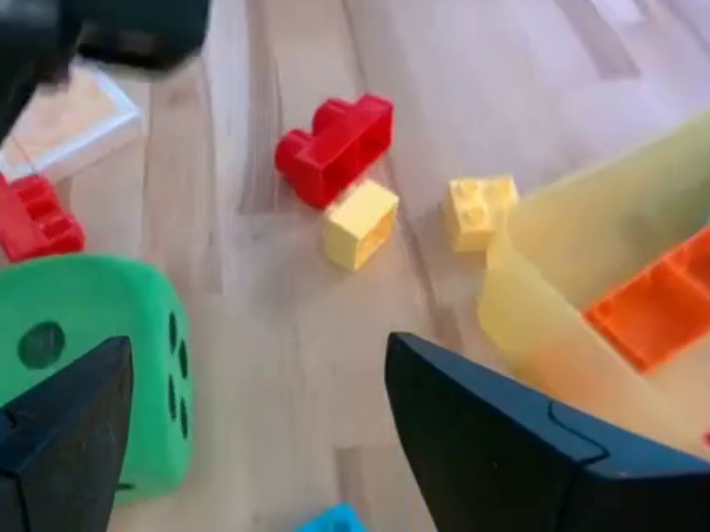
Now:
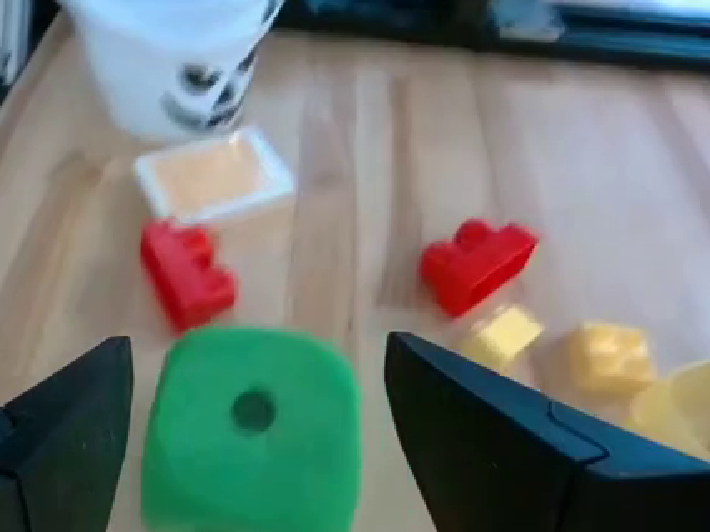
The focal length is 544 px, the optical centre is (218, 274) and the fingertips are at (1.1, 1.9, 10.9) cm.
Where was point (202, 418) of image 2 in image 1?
out of view
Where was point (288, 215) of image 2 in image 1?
[140, 141]
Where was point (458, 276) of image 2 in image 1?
[309, 164]
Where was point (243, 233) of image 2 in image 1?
[95, 171]
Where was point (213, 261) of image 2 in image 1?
[56, 205]
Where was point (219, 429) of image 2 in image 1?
[6, 375]
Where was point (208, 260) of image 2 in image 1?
[50, 205]
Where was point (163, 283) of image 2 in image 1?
[1, 237]
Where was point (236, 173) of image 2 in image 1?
[77, 112]
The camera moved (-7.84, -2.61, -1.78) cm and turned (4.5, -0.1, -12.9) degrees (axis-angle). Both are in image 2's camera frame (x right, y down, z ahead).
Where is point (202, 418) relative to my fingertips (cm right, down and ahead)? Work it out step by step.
Same point in image 1: out of view, so can't triangulate
Estimated depth: about 20.0 cm
Right of the camera = (x - centre x) * depth / focal length = (202 - 218) * 20.0 / 544 = -0.6 cm
Down from the camera = (y - centre y) * depth / focal length = (418 - 274) * 20.0 / 544 = 5.3 cm
From the fingertips = (right, down, depth) - fingertips = (-0.6, 5.3, 20.0) - (1.1, 1.9, 10.9) = (-1.7, 3.4, 9.1) cm
Between the fingers? no
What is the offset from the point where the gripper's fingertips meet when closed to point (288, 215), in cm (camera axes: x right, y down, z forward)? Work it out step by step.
Same point in image 1: (140, 141)
Lens distortion: small
Without the rotation = (140, 141) rotated by (-4.5, 0.1, 12.9) degrees = (169, 172)
Disparity in x = 169 - 288 = -119 px
Pixels from centre = 169 - 218 = -49 px
Depth = (focal length * move right - pixels from centre * move ahead) / disparity = (544 * (-7.84) - (-49) * (-1.78)) / (-119) = (-4264.96 - 87.22) / (-119) = -4352.18 / (-119) = 36.6 cm
Right of the camera = (x - centre x) * depth / focal length = (288 - 218) * 36.6 / 544 = 4.7 cm
Down from the camera = (y - centre y) * depth / focal length = (215 - 274) * 36.6 / 544 = -4.0 cm
From the fingertips = (right, down, depth) - fingertips = (4.7, -4.0, 36.6) - (1.1, 1.9, 10.9) = (3.6, -5.9, 25.7) cm
Between the fingers? no
